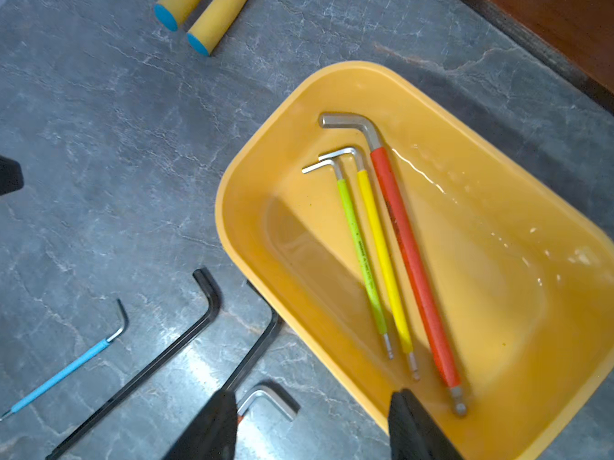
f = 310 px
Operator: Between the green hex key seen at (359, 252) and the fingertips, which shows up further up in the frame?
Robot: the green hex key seen at (359, 252)
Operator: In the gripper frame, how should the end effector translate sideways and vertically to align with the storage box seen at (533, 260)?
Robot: right: 6.5 inches / down: 1.1 inches
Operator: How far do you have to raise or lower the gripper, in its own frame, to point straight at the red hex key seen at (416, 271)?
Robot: down: 1.6 inches
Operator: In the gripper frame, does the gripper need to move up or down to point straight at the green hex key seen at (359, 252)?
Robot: down
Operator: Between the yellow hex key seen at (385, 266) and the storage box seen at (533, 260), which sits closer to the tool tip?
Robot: the yellow hex key
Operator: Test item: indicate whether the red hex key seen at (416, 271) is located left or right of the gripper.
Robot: right
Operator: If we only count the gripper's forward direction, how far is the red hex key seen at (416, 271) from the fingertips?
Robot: about 5.4 inches
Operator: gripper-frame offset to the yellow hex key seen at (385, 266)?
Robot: right: 2.3 inches / down: 1.6 inches / forward: 5.7 inches
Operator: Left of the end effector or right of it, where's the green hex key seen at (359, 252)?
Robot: right
